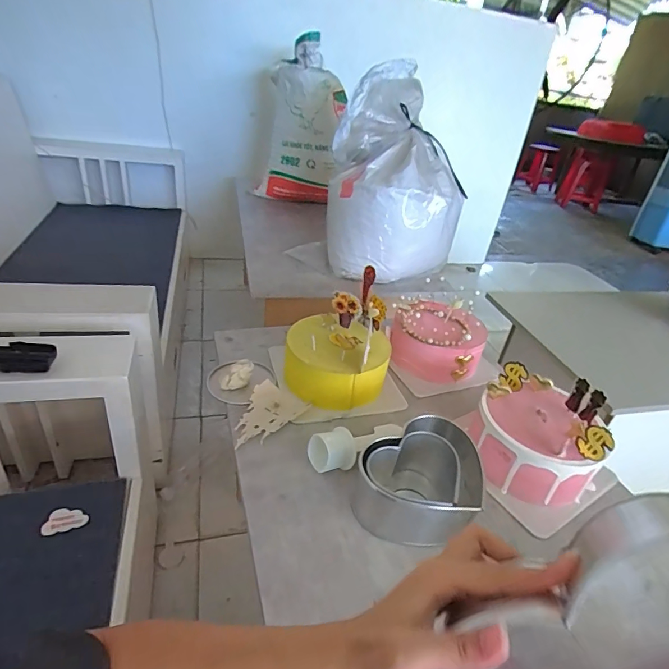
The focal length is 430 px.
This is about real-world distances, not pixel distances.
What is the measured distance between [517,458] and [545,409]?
113 millimetres

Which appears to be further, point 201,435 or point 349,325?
point 201,435

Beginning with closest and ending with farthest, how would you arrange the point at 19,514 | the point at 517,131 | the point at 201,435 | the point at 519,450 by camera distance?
the point at 519,450 < the point at 19,514 < the point at 201,435 < the point at 517,131

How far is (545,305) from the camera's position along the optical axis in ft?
4.384

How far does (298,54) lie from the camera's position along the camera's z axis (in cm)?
171.6

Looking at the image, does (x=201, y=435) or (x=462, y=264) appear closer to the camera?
(x=201, y=435)

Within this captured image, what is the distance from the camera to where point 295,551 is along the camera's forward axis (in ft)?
1.676

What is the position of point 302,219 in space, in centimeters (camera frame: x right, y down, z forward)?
(-11.5, -41.8, 154.7)

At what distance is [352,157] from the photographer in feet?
3.551

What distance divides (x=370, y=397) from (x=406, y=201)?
55.2 cm

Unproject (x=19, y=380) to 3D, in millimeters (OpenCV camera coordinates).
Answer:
(-453, 66, 615)

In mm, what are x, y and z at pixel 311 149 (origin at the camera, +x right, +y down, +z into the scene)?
(-80, -639, 1473)

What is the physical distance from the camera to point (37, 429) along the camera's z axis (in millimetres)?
1034

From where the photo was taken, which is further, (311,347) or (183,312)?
(183,312)

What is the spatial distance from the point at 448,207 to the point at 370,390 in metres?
0.616

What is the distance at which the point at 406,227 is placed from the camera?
1.060 m

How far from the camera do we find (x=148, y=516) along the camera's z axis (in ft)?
3.339

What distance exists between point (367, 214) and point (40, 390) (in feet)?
2.558

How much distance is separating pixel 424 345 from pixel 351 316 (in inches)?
5.64

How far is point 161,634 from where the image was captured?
11.98 inches

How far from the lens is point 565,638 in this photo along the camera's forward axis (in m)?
0.267

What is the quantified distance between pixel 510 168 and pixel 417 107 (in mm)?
1566

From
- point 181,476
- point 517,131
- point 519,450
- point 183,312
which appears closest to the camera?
point 519,450
